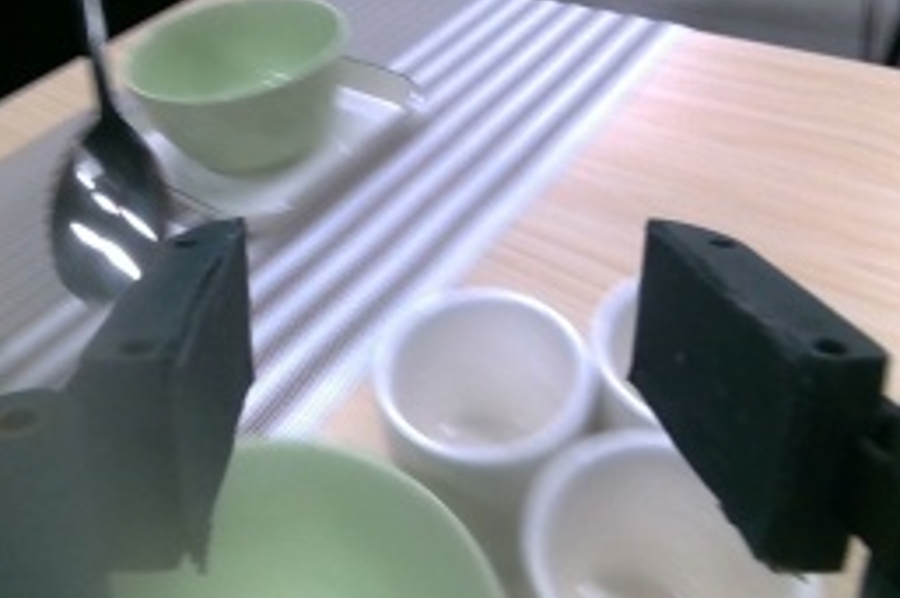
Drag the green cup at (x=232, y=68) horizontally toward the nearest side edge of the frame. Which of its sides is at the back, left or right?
Right
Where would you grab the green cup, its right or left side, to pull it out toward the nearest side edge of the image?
Left
